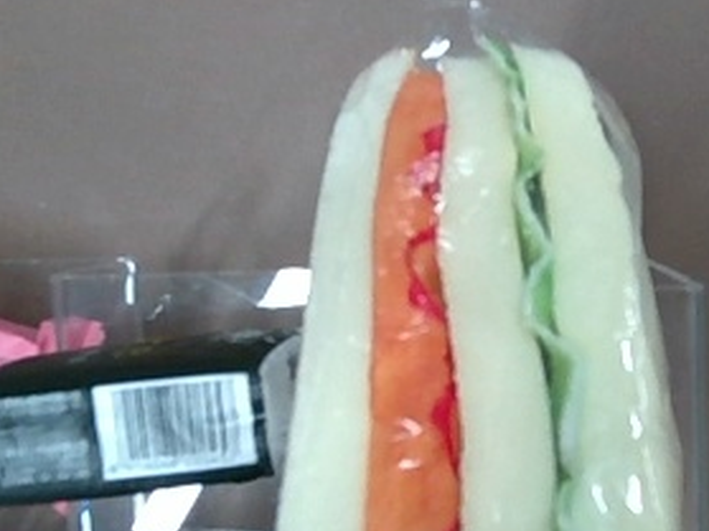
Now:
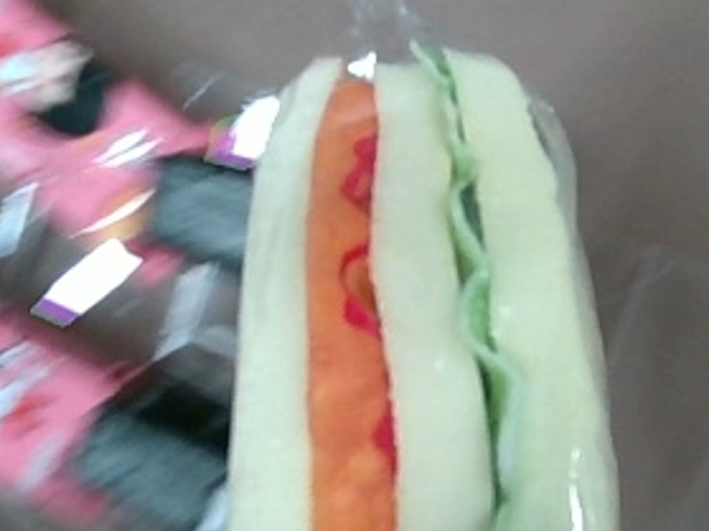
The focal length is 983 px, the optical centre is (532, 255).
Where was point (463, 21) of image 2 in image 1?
[303, 94]
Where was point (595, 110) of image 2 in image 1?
hidden
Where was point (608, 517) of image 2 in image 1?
moved
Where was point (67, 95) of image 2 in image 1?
out of view
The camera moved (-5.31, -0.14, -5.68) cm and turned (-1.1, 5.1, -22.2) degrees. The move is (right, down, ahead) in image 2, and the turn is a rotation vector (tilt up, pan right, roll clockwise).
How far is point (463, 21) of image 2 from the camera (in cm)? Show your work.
Same point in image 1: (303, 94)
Lens distortion: small
With the camera's turn undone = (303, 94) rotated by (1.1, -5.1, 22.2) degrees = (294, -22)
Shift in x = 294 - 463 = -169 px
Pixels from centre = 294 - 532 = -238 px
Depth = (focal length · move right - pixels from centre · move ahead) / shift = (983 · (-5.31) - (-238) · (-5.68)) / (-169) = (-5219.73 - 1351.84) / (-169) = -6571.57 / (-169) = 38.9 cm
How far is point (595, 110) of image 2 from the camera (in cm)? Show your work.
Same point in image 1: hidden, so can't triangulate
Depth by eye ≈ 39.6 cm
